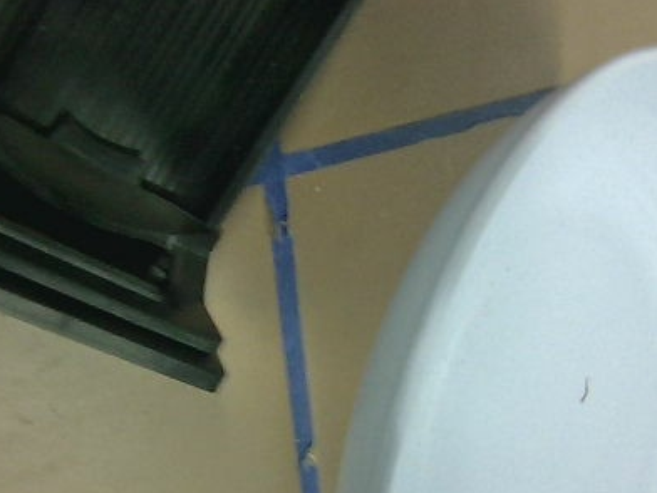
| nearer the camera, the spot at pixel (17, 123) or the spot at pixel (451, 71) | The spot at pixel (17, 123) |
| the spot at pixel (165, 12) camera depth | 28.2 cm |
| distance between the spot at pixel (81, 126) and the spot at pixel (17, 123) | 2.2 cm |
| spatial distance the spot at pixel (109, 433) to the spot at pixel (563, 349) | 22.4 cm |
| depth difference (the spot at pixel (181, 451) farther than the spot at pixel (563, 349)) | 16.2 cm |
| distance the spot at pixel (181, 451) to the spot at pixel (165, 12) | 20.8 cm |
